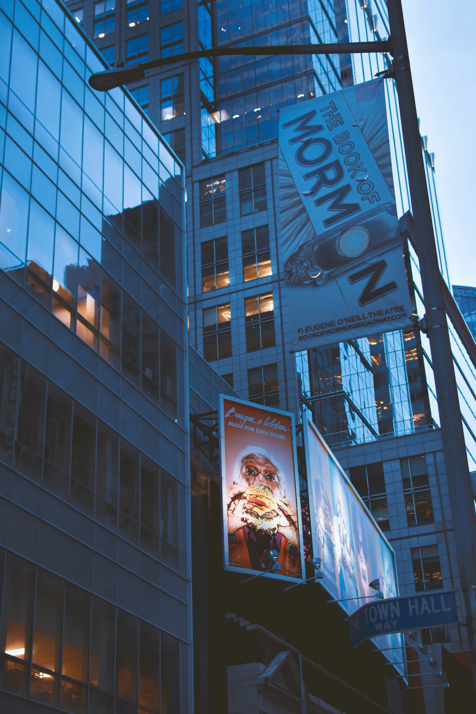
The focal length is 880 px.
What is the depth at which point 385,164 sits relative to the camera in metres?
18.0

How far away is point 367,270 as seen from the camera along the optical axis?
1582 centimetres

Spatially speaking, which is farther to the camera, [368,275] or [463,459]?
[368,275]

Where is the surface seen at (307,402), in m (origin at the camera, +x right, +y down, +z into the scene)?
(5.62, 3.68, 71.06)

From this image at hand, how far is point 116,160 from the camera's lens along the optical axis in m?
31.2

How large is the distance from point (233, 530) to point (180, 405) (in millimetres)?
6355

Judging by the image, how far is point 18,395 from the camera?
22.3m

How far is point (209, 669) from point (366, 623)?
26.6 m

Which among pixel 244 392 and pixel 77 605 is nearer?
pixel 77 605

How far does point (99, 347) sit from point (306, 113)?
1130cm

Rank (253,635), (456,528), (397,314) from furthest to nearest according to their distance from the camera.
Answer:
(253,635) → (397,314) → (456,528)

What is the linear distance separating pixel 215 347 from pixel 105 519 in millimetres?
48914

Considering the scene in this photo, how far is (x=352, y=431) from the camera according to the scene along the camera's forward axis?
76.4 m

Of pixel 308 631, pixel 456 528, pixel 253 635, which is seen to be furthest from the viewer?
pixel 308 631

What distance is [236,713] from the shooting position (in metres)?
33.9

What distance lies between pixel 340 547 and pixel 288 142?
1214 inches

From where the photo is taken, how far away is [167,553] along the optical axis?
29297 millimetres

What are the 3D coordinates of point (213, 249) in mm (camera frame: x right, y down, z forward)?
(-2196, -9495, 77938)

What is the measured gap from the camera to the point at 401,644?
5791 centimetres

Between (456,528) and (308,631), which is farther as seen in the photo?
(308,631)

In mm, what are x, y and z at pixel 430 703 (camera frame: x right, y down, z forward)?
(13823, 24849, 63344)

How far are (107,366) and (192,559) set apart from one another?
11566 mm

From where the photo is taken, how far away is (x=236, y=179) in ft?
261
